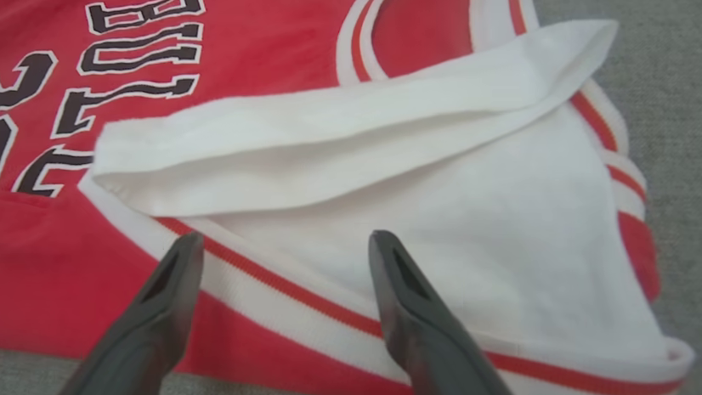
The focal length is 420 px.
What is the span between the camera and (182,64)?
0.164 meters

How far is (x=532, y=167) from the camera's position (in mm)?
117

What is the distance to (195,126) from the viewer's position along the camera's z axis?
120 millimetres

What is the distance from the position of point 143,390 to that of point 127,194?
72 mm

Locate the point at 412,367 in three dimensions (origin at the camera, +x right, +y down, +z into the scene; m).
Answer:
(0.012, 0.032, 0.079)

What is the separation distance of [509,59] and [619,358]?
86mm

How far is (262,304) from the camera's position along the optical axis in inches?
4.34

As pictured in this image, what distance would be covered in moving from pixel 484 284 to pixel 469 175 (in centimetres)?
3.0

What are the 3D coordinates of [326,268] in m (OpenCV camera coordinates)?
(-0.007, 0.020, 0.114)

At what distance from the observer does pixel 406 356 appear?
82mm

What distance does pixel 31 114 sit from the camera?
0.532 ft

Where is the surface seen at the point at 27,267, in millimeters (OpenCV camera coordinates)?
(-102, 22, 119)

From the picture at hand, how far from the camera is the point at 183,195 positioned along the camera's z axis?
11.9 centimetres

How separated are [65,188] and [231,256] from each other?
7.2 centimetres

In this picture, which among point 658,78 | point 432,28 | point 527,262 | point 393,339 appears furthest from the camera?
point 432,28

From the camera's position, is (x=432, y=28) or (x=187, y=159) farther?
(x=432, y=28)

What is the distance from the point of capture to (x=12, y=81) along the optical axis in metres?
0.178

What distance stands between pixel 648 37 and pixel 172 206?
16.1 centimetres

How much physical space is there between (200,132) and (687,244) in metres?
0.128

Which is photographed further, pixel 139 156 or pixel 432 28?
pixel 432 28

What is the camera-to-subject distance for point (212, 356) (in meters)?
0.107

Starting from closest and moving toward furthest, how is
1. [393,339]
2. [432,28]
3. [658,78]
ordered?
1. [393,339]
2. [658,78]
3. [432,28]
